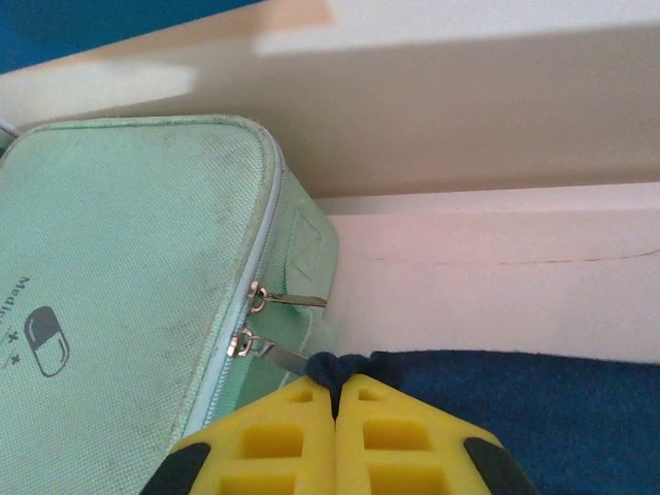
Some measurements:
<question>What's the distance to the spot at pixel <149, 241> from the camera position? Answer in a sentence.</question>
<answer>The camera is separated from the spot at pixel <149, 241> by 18.6 centimetres.</answer>
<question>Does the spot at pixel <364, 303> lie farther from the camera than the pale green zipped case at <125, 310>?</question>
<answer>Yes</answer>
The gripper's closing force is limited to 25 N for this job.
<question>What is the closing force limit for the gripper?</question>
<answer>The closing force limit is 25 N.</answer>
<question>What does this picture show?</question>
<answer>Yellow gripper fingers are pinching dark blue fabric on a pale surface, next to a light green zipped case with a capsule printed on it.</answer>
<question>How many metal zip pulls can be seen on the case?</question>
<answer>Two zip pulls</answer>
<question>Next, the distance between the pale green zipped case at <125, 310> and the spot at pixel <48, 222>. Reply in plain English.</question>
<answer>Straight-line distance, the pale green zipped case at <125, 310> to the spot at pixel <48, 222>: 8.8 centimetres.</answer>
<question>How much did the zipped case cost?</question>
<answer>The photo doesn't show what the case cost, so I can't tell.</answer>
